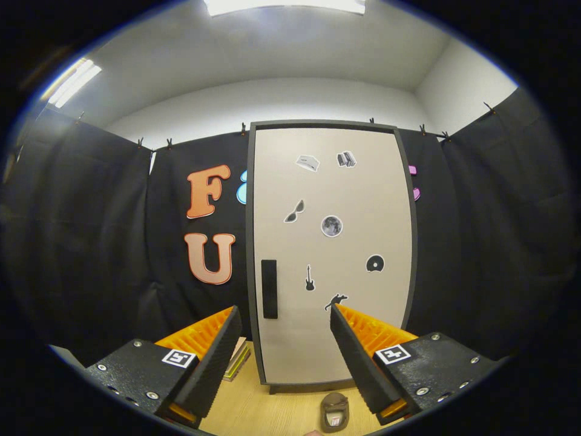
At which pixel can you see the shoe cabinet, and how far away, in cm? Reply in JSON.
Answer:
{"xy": [331, 254], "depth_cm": 38.6}

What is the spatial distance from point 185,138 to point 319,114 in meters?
1.141

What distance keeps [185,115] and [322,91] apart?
1.440 metres

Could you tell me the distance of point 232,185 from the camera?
3.295ft

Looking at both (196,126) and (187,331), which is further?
(196,126)

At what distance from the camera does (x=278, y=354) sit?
36.1cm

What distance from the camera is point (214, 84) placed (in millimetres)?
1711

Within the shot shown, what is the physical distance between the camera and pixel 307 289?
1.237ft

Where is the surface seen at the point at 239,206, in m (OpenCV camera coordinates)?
(-0.253, -0.066, 0.973)

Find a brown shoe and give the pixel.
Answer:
[334, 412]

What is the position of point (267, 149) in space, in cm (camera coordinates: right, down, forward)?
(-5.0, -17.6, 42.1)

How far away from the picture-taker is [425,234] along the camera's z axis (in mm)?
916

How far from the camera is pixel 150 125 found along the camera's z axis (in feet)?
5.273

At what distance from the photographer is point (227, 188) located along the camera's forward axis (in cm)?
100.4

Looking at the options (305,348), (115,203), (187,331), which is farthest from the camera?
(115,203)

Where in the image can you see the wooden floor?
(265, 412)

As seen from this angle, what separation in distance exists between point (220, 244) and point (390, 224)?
80.4cm

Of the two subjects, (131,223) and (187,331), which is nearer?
(187,331)

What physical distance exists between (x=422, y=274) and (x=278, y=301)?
3.055 ft

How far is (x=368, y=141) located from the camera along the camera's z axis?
42.1 cm
